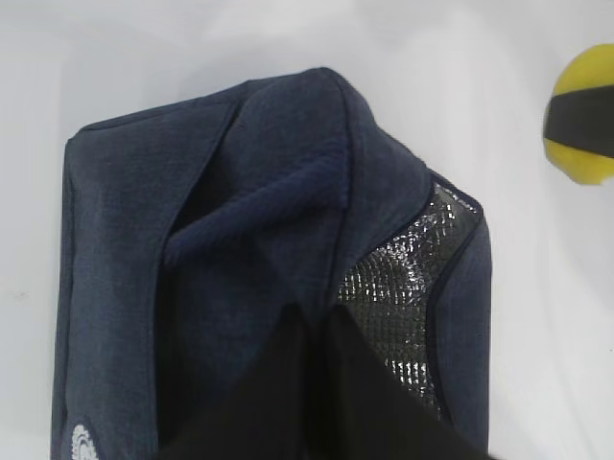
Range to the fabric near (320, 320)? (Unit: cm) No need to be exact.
Around 11 centimeters.

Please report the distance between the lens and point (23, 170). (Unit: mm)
Somewhere near 293 millimeters.

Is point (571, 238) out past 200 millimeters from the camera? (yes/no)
yes

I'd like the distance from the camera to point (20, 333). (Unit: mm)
The depth is 279 millimeters.

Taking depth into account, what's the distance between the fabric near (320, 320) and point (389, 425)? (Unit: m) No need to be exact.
Estimated: 0.04 meters.

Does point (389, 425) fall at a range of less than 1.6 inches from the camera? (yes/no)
no

